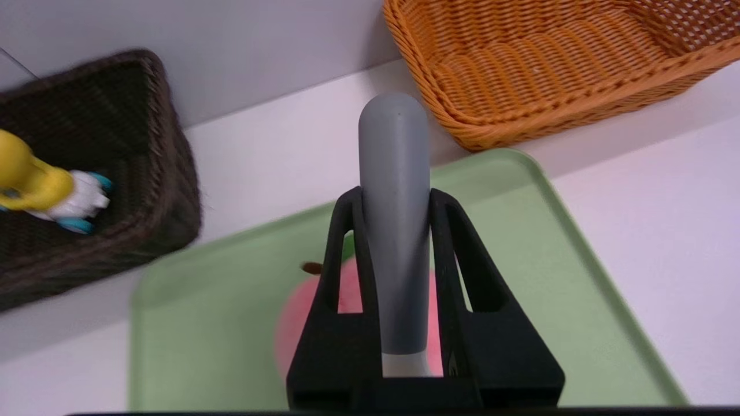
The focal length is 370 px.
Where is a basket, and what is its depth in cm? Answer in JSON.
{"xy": [530, 67], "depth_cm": 39.7}
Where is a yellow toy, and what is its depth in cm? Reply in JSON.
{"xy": [60, 195], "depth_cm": 32.8}
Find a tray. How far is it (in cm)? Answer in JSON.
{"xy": [214, 289], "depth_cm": 33.7}
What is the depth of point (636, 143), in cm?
34.3
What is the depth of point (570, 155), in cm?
34.8
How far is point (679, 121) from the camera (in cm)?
34.6
